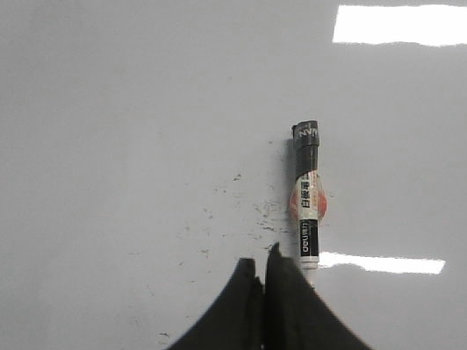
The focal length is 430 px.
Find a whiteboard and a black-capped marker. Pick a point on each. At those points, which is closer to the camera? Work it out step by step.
Whiteboard: pixel (118, 132), depth ~ 37.2 cm
Black-capped marker: pixel (307, 202), depth ~ 32.9 cm
Depths: 32.9 < 37.2
Answer: black-capped marker
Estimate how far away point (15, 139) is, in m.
0.373
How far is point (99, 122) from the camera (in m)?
0.374
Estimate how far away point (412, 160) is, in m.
0.364
